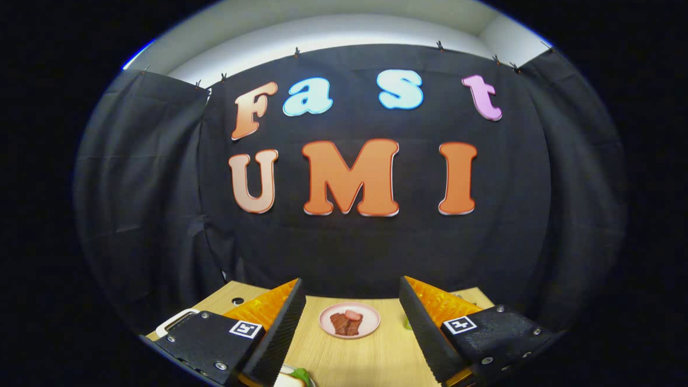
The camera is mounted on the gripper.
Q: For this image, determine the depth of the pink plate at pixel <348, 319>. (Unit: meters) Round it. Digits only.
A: 0.47
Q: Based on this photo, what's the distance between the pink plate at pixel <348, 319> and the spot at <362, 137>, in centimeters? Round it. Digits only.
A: 71
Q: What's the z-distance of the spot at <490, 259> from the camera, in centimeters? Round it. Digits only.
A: 58
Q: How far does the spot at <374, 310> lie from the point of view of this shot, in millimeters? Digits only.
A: 520
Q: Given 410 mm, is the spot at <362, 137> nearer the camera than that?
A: No
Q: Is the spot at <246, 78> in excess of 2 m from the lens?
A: No
